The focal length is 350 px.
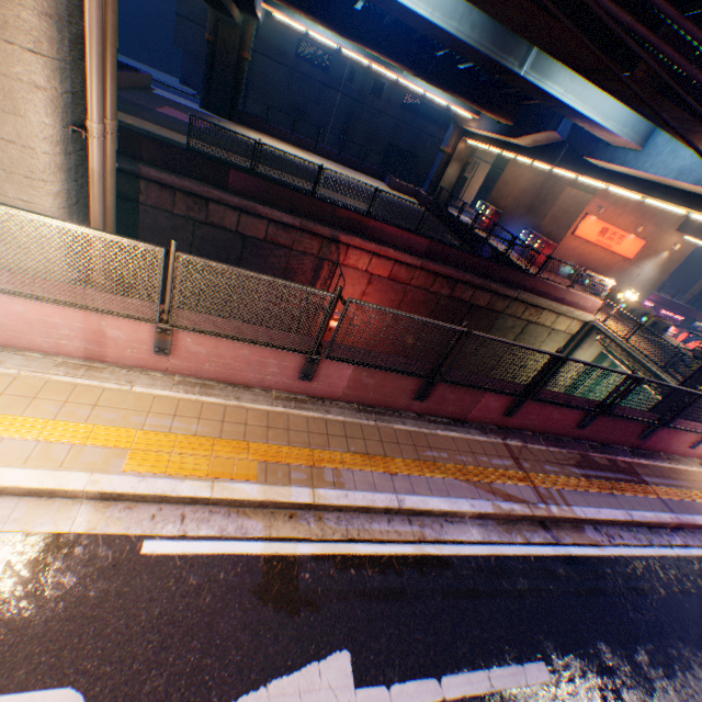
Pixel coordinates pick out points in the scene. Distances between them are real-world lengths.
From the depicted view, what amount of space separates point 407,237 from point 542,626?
14.6 m

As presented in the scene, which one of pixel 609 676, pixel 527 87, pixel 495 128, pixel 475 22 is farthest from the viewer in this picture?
pixel 495 128

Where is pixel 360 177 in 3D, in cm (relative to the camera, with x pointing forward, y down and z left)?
(3234, -1602, -86)

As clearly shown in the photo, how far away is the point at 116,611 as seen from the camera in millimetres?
3467

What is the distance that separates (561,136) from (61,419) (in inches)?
1024

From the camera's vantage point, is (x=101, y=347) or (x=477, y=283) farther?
(x=477, y=283)

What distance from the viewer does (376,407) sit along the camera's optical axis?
7035 millimetres

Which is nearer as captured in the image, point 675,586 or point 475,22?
point 675,586

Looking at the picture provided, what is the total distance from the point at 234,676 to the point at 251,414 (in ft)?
10.6

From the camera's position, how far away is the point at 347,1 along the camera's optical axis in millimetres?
19531

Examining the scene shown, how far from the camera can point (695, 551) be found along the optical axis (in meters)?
7.57

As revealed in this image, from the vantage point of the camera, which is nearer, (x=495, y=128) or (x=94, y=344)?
(x=94, y=344)

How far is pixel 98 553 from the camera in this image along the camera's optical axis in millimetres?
3775

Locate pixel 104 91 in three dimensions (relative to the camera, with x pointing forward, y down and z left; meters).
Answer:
(5.09, -3.76, 3.57)

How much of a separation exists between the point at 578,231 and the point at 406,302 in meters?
17.6

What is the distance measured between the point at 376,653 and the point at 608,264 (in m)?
34.1

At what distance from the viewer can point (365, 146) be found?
43.1 m

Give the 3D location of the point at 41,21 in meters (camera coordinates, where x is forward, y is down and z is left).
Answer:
(4.27, -4.01, 3.77)

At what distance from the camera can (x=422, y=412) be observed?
7.42 meters

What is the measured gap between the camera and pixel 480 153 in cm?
4525

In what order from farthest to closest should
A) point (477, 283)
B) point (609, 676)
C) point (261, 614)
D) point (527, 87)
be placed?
point (477, 283), point (527, 87), point (609, 676), point (261, 614)

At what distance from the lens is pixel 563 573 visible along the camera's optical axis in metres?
5.82

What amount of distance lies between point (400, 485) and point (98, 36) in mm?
7729
